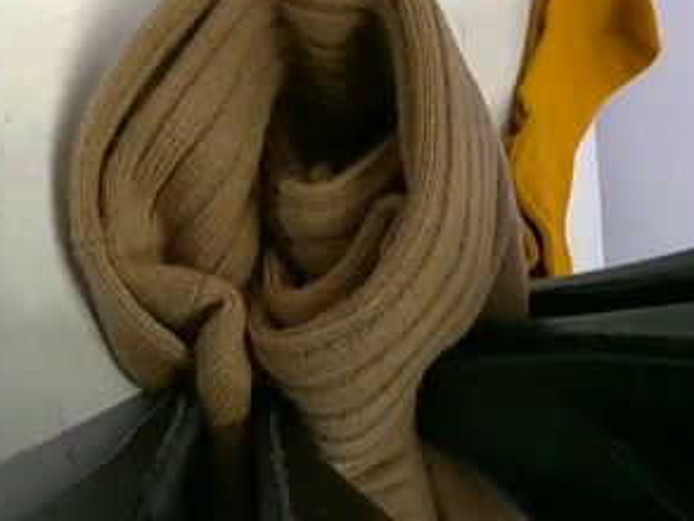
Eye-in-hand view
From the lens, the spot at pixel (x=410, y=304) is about 13.2 centimetres away.
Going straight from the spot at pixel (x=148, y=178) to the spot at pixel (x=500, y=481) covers 7.7 centimetres.
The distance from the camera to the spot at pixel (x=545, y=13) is 42.3 centimetres.
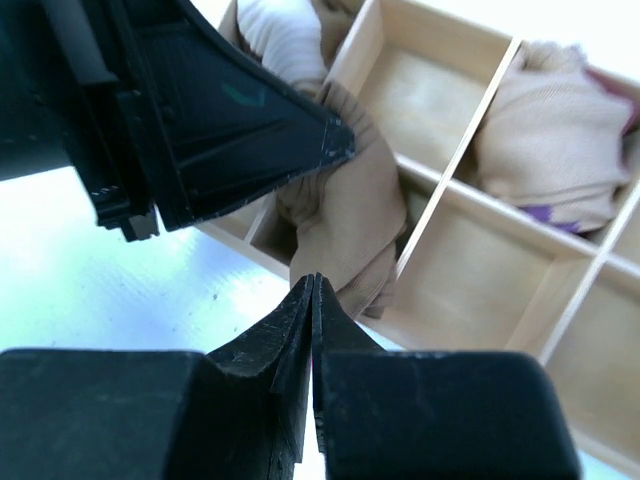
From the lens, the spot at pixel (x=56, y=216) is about 30.4 centimetres away.
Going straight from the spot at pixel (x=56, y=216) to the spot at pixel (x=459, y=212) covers 29.9 centimetres.
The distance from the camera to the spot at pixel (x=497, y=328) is 22.7 centimetres.
